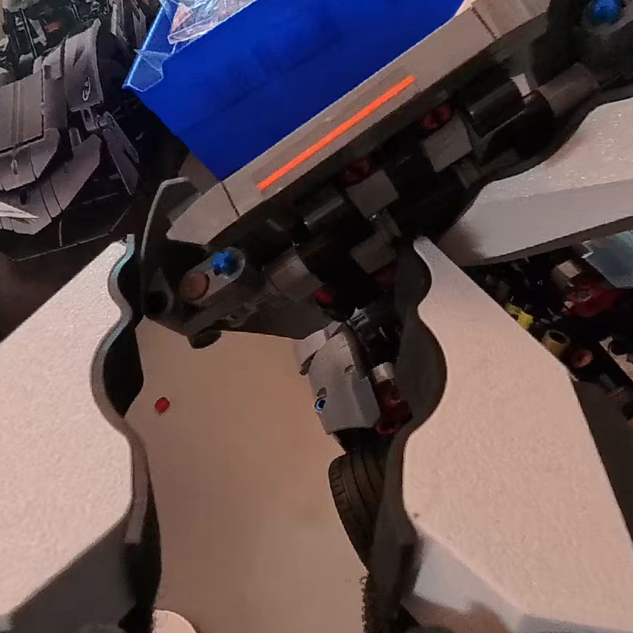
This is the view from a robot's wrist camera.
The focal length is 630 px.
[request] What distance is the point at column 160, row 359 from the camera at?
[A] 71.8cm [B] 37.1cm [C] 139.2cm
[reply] B
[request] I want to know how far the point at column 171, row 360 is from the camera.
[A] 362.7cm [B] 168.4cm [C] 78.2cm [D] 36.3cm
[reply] D
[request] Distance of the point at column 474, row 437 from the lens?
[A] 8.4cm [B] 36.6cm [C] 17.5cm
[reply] A
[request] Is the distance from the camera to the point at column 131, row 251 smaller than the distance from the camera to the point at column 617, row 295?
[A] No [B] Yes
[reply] B
